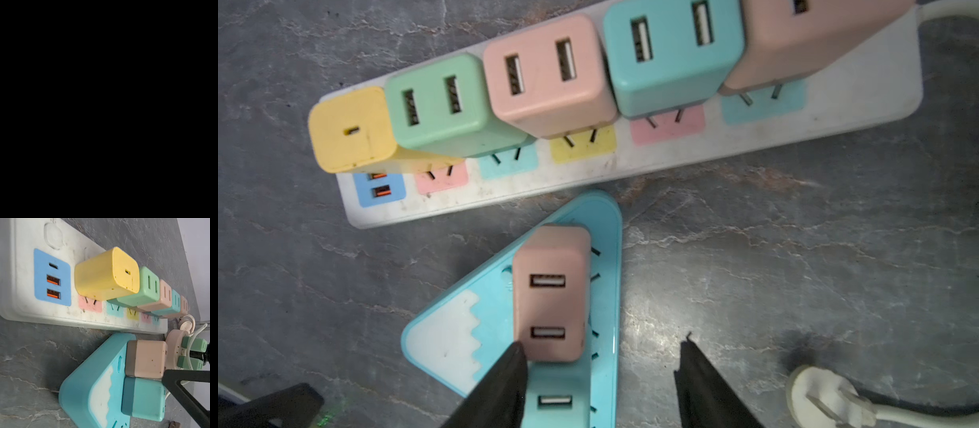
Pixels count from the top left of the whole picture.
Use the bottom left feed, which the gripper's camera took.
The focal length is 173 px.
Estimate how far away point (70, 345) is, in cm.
18.6
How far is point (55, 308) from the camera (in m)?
0.135
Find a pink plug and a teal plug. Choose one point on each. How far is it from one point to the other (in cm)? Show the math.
Pink plug: pixel (146, 358), depth ~ 19.4 cm
Teal plug: pixel (143, 398), depth ~ 19.0 cm
Difference across the image ~ 4.1 cm
Depth difference = 19.4 - 19.0 = 0.4 cm
Distance = sqrt(difference across the image**2 + depth difference**2) = sqrt(4.1**2 + 0.4**2) = 4.1 cm
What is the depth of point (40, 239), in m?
0.126
